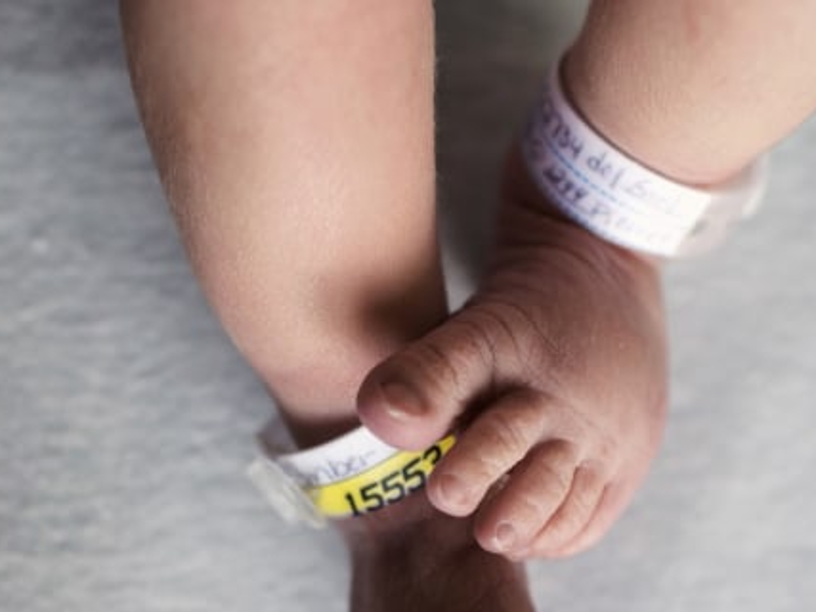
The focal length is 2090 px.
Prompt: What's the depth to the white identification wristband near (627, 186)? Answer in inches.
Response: 12.9 in

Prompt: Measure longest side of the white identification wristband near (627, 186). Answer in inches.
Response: 1.4 in

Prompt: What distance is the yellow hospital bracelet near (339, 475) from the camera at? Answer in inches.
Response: 12.7 in

